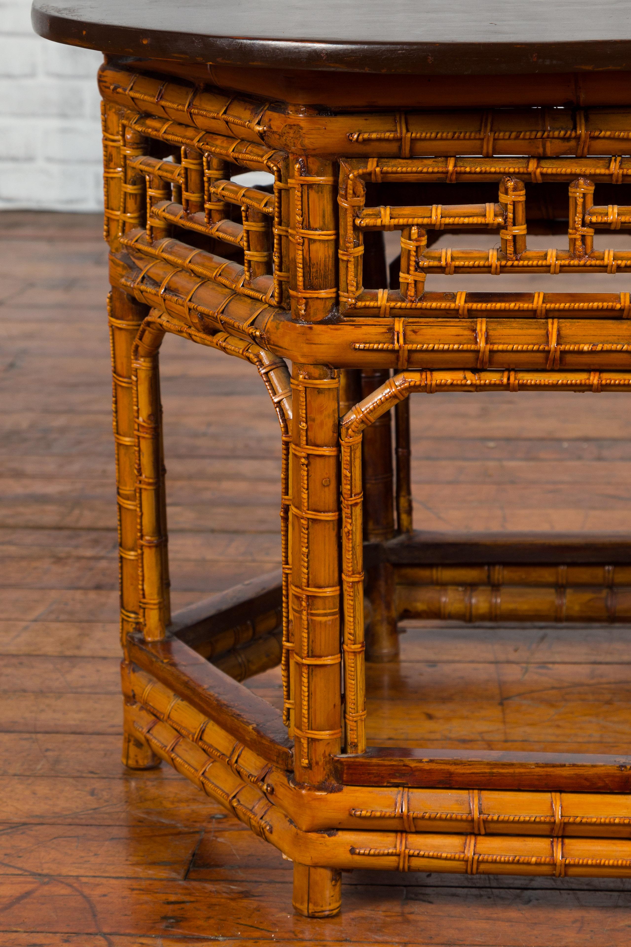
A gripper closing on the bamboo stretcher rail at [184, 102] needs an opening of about four centimetres.
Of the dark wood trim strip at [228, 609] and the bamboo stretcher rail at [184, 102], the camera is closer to the bamboo stretcher rail.
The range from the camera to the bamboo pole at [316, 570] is one hundred ninety-one centimetres.
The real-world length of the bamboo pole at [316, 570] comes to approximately forty-two centimetres.
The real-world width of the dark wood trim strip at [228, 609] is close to five centimetres.
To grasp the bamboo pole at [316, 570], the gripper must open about five centimetres.
